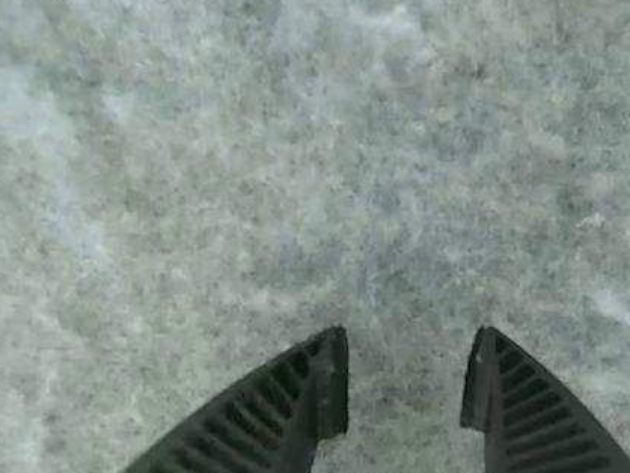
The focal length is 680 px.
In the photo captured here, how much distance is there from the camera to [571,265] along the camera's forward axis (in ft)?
0.45

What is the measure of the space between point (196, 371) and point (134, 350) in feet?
0.04

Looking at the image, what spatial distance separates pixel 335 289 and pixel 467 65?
0.167ft

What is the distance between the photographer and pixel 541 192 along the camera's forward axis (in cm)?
13.5

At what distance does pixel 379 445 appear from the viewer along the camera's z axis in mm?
134

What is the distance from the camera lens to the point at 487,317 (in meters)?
0.14

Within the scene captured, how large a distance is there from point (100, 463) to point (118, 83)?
0.07 metres

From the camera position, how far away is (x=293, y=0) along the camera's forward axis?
0.423 ft

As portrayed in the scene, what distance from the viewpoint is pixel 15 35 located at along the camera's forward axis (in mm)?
126

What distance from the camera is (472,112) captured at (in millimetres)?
133

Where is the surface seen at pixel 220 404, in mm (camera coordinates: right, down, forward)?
(-14, 25, 104)

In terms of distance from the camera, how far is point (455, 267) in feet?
0.44

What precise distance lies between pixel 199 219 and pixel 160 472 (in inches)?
2.00

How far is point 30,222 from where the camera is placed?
0.419ft

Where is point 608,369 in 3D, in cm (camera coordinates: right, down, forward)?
(6.0, 2.7, 13.7)

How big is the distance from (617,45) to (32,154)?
11.4 cm

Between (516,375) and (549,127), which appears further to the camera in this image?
(549,127)

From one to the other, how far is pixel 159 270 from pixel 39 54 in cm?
4.4

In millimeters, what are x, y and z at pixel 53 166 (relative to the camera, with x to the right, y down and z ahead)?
(-47, -13, 128)

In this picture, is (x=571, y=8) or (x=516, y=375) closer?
(x=516, y=375)
